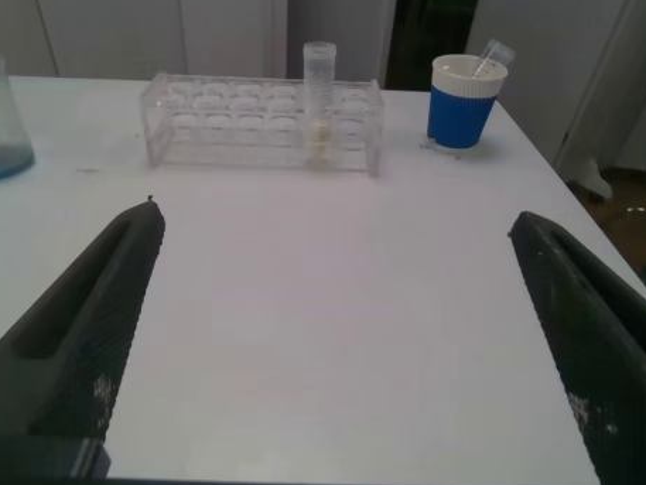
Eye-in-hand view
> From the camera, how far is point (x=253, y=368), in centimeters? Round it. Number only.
29
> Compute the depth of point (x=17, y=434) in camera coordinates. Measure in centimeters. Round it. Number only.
6
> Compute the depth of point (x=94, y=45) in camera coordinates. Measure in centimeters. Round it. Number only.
131
